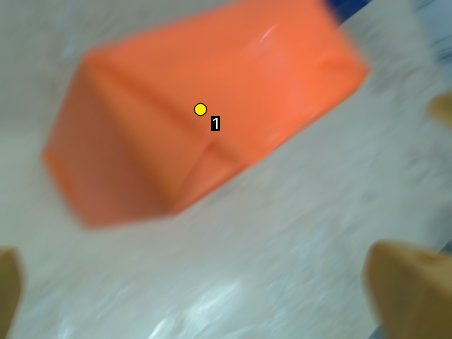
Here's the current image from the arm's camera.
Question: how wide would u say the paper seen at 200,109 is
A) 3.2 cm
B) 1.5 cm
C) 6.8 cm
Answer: C

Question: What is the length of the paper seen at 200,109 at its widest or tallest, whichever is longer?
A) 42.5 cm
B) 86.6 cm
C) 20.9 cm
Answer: C

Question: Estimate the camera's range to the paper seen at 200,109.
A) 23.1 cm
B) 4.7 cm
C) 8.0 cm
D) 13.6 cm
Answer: D

